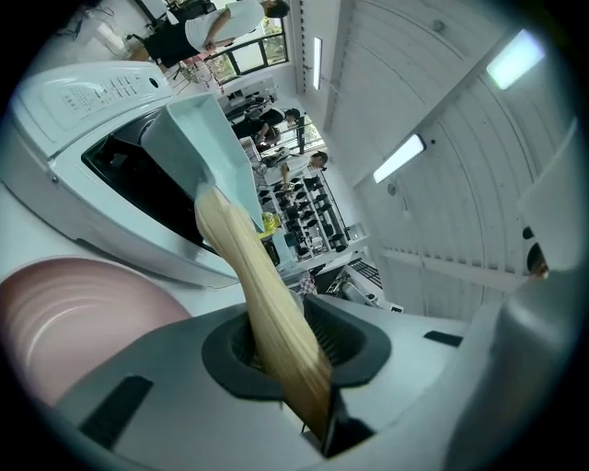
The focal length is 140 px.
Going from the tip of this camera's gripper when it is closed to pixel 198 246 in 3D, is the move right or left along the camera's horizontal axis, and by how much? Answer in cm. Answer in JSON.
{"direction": "left", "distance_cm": 12.4}

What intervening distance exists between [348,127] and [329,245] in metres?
2.89

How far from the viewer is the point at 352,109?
2.23 metres

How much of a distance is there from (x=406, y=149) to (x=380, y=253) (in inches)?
109.81

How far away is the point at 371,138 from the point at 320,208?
1836 mm

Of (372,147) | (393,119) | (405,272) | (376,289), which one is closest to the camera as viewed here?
(393,119)

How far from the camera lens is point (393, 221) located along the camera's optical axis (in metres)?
2.67

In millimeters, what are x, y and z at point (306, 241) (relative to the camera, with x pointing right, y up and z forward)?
(293, -178, 3269)

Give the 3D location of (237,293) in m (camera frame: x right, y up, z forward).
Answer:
(-0.146, -0.155, 0.327)

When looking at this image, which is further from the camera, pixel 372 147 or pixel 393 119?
pixel 372 147

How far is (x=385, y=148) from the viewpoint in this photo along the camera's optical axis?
1.99 meters

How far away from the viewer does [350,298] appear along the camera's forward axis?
287mm

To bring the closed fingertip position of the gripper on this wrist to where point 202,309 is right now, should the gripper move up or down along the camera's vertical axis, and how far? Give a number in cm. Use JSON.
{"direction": "down", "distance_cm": 8.0}

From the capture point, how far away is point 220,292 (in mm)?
265

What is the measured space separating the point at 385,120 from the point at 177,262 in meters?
2.92

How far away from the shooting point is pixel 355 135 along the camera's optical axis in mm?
2612

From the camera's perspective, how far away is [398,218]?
2.45 meters

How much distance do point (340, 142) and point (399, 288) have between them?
4394 millimetres

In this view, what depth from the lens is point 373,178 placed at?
2.77m

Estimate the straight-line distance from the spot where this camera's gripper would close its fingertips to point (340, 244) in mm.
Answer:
3209

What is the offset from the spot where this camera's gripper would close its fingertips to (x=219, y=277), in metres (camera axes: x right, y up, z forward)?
(-0.117, -0.010, 0.074)

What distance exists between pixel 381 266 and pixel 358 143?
10.687 feet

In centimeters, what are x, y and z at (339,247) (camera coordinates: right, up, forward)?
(100.6, -31.5, 303.9)

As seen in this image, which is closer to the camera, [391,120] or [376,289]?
[391,120]

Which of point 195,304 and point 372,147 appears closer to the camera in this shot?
point 195,304

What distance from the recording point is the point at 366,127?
2152mm

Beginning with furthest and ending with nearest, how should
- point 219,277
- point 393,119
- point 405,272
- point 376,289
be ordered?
point 376,289
point 405,272
point 393,119
point 219,277
